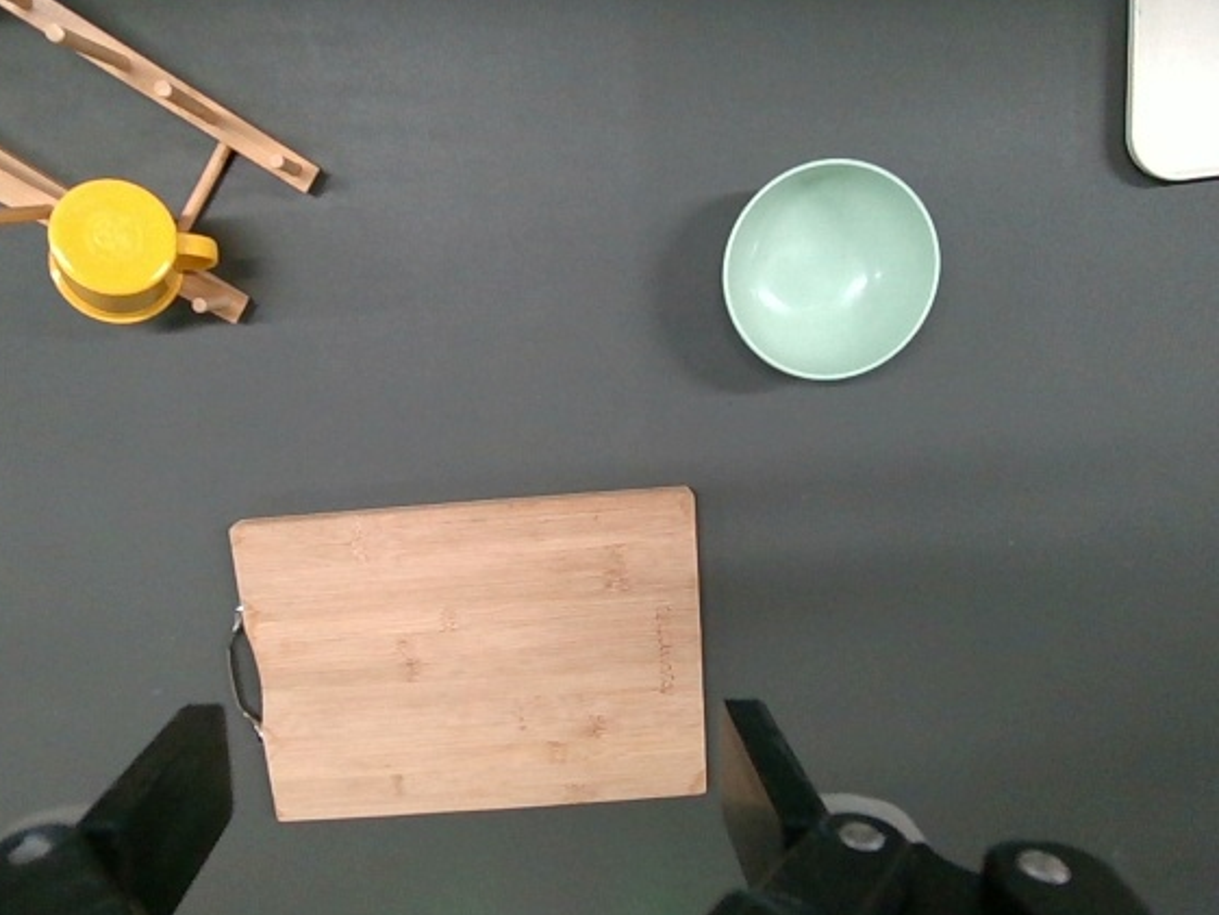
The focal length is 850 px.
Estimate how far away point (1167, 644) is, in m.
0.62
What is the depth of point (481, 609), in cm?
60.9
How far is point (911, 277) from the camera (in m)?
0.54
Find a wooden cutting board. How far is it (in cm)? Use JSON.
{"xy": [487, 655], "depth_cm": 61.6}
